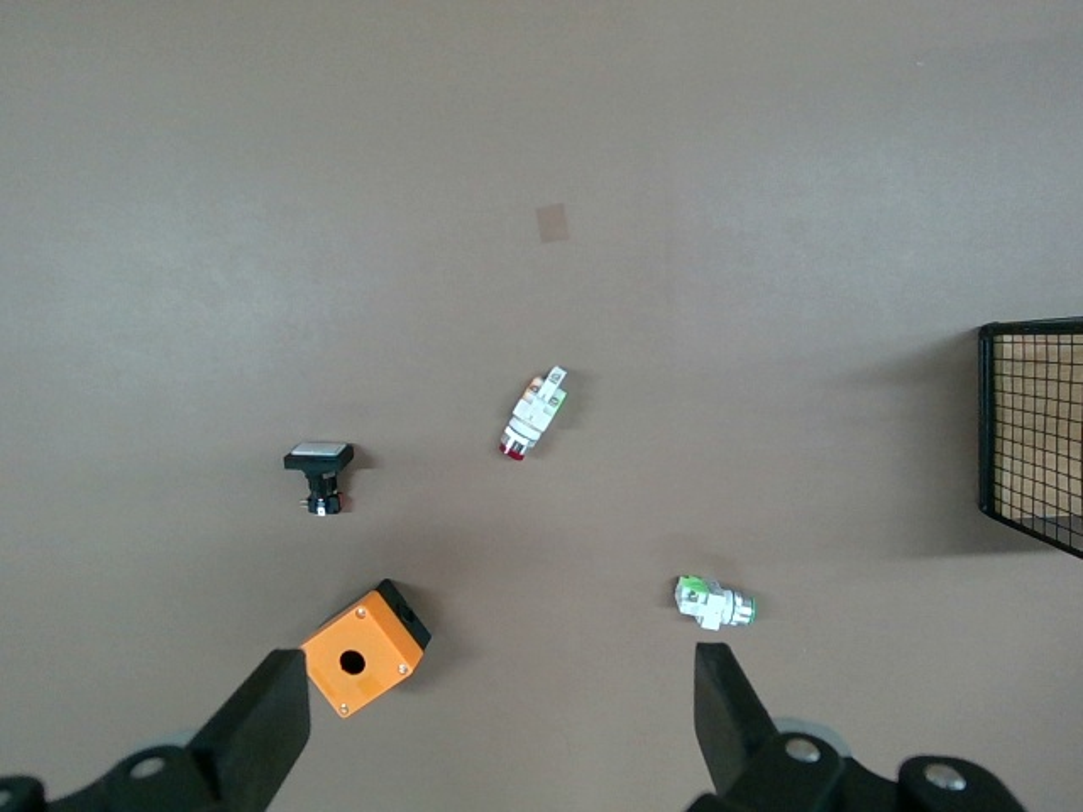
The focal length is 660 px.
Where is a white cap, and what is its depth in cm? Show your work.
Location: (317, 474)
Opposite edges: (318, 442), (318, 515)
Size in the image = 515 - 442 = 73 px
True size ≈ 6.5 cm
Depth = focal length · true size / size in the image = 660 · 6.5 / 73 = 58.8 cm
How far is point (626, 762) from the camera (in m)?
0.602
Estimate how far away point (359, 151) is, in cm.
55.0
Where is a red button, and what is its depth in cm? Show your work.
Location: (535, 411)
Opposite edges: (507, 456), (561, 368)
Size in the image = √((561 - 507)² + (456 - 368)²) = 103 px
True size ≈ 8.6 cm
Depth = focal length · true size / size in the image = 660 · 8.6 / 103 = 55.1 cm
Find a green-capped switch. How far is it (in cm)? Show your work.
Location: (714, 603)
Opposite edges: (674, 591), (751, 622)
Size in the image = √((751 - 674)² + (622 - 591)²) = 83 px
True size ≈ 6.9 cm
Depth = focal length · true size / size in the image = 660 · 6.9 / 83 = 54.9 cm
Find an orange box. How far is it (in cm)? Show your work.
Location: (364, 648)
Opposite edges: (339, 614), (392, 687)
Size in the image = √((392 - 339)² + (687 - 614)²) = 90 px
True size ≈ 7.5 cm
Depth = focal length · true size / size in the image = 660 · 7.5 / 90 = 55.0 cm
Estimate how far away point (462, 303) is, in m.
0.559
